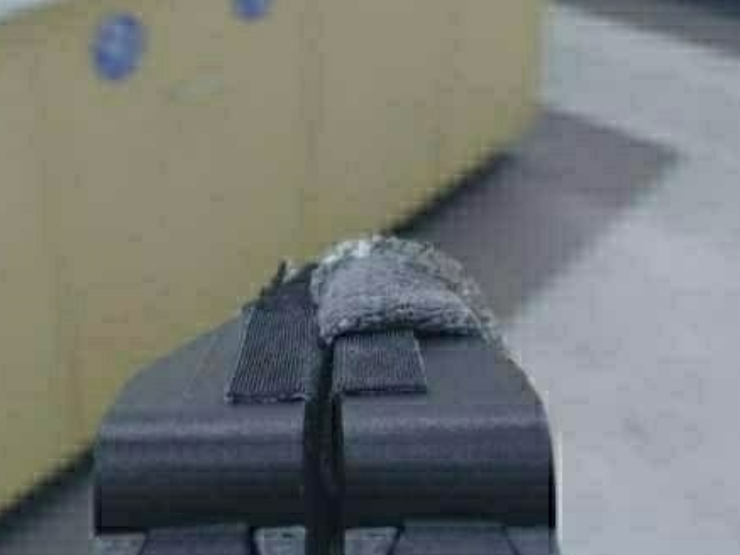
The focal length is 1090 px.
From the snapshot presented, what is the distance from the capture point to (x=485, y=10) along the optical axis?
83.80 inches

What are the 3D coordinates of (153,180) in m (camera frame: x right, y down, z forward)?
(-0.307, -0.138, 1.549)

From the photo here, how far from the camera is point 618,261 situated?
2.247m

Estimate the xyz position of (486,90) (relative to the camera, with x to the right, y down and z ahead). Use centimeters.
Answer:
(24.3, -39.1, 226.9)

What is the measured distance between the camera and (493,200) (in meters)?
2.415

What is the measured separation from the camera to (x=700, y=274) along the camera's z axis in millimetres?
2213

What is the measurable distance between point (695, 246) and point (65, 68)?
144.4 centimetres

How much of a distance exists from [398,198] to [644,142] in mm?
823

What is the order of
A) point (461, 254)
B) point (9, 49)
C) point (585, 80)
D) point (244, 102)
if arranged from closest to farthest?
point (9, 49) < point (244, 102) < point (461, 254) < point (585, 80)

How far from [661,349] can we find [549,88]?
1.062 meters

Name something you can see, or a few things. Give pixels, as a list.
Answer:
- cloth [383,295]

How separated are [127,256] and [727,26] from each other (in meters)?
2.339

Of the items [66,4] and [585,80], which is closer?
[66,4]

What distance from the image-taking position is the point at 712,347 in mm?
2029

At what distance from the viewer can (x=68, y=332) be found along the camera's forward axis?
1.535m

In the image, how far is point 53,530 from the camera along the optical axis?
1.646m

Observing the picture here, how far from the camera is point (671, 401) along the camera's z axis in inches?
75.04

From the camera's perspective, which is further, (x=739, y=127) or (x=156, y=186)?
(x=739, y=127)
